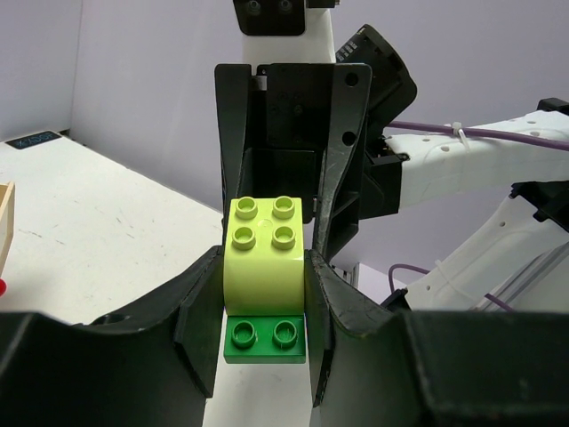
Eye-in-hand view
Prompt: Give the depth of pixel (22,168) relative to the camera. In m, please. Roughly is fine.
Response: About 0.62 m.

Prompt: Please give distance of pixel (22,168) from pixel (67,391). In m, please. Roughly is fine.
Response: About 0.73 m.

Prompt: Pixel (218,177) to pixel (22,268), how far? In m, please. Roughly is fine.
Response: About 0.42 m.

